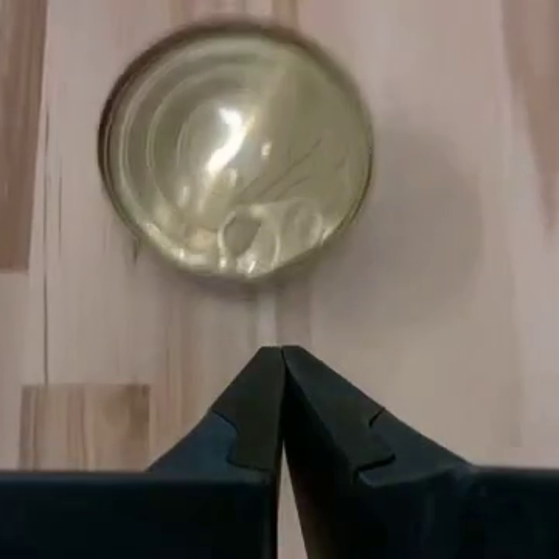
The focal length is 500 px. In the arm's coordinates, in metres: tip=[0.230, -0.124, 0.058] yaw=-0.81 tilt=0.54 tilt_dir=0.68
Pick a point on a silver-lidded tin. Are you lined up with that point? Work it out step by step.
Silver-lidded tin: at (238, 138)
Going straight down, the gripper lands at: (259, 374)
Offset right in the image ≈ -0.007 m
Offset up in the image ≈ 0.087 m
Image right, in the arm's axes = (cos(yaw), sin(yaw)) = (cos(-0.81), sin(-0.81)) = (0.689, -0.724)
Image up, in the arm's axes = (-sin(yaw), cos(yaw)) = (0.724, 0.689)
Move = offset right * image right + offset up * image up = -0.007 * (0.689, -0.724) + 0.087 * (0.724, 0.689) = (0.058, 0.065) m
Target = tip + move = (0.230, -0.124) + (0.058, 0.065) = (0.288, -0.059) m
Length of the move = sqrt(0.058^2 + 0.065^2) = 0.087 m
Lined up (within 0.02 m)? 0.087 >= 0.02, so no
